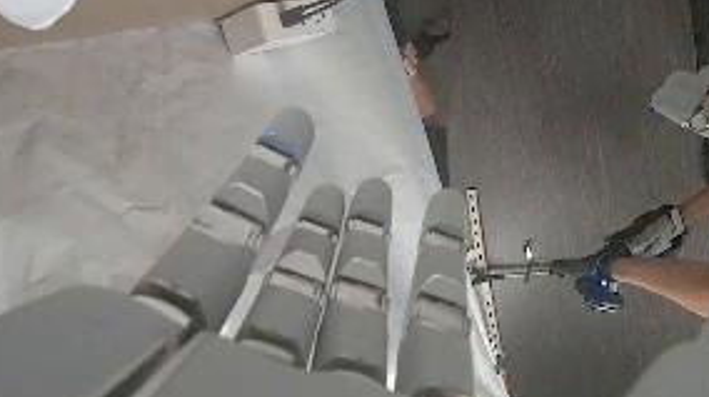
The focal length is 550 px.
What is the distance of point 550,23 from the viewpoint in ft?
5.793

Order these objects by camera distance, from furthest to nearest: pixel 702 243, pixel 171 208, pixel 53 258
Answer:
pixel 702 243, pixel 171 208, pixel 53 258

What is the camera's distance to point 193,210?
0.611 metres

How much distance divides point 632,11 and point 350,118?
119.6 cm

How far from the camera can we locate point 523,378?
7.149 feet

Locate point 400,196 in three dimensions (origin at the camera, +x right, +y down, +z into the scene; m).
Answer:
(0.078, -0.002, 0.902)

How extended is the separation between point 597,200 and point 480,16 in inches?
27.64

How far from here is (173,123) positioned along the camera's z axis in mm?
634

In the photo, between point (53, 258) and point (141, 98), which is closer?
point (53, 258)

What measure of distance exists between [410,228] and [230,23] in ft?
1.285

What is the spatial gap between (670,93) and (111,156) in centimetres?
49.5

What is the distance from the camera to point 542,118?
1.872m

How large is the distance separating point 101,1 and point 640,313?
1.891m

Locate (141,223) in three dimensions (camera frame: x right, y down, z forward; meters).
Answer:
(-0.208, 0.025, 0.563)

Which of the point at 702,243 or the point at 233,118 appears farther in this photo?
the point at 702,243

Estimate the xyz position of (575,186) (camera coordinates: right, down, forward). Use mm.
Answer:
(770, -38, 1881)

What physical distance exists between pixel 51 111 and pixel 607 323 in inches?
74.09

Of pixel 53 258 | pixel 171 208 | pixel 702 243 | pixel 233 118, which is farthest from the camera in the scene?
pixel 702 243

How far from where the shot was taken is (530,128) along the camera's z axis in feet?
6.254

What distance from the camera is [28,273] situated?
0.487 metres

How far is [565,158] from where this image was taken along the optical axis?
187.0cm

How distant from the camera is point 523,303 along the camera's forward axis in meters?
2.084
